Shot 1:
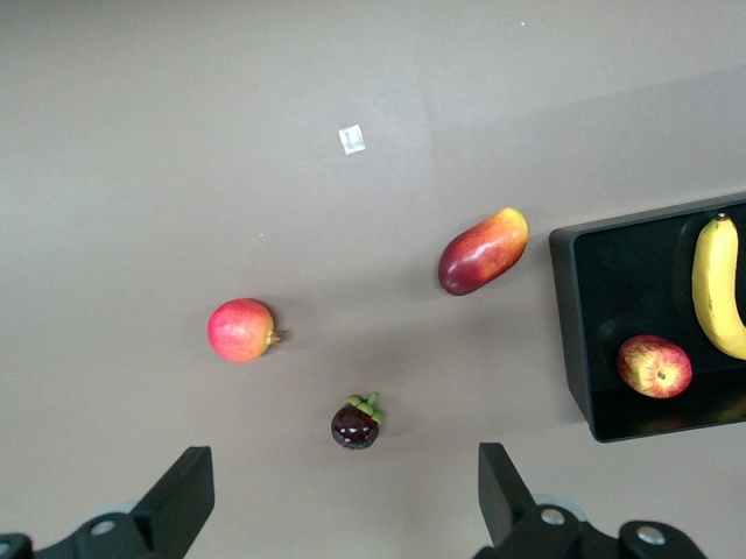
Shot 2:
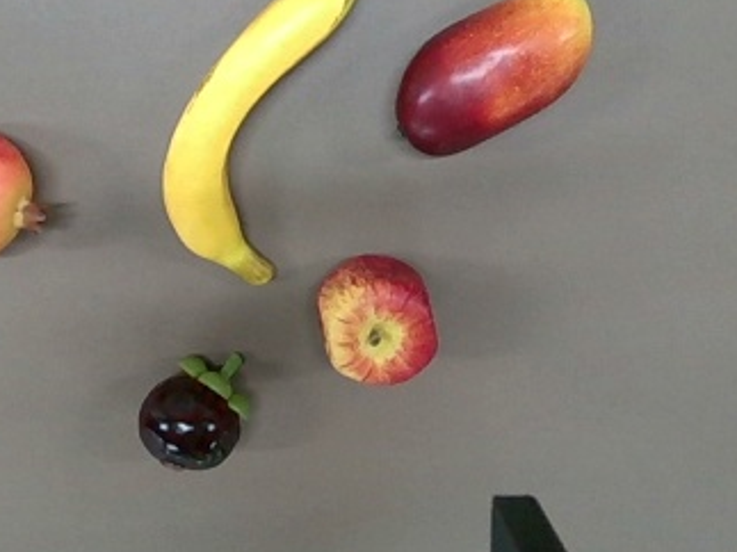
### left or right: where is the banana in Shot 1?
Right

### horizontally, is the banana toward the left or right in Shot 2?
Left

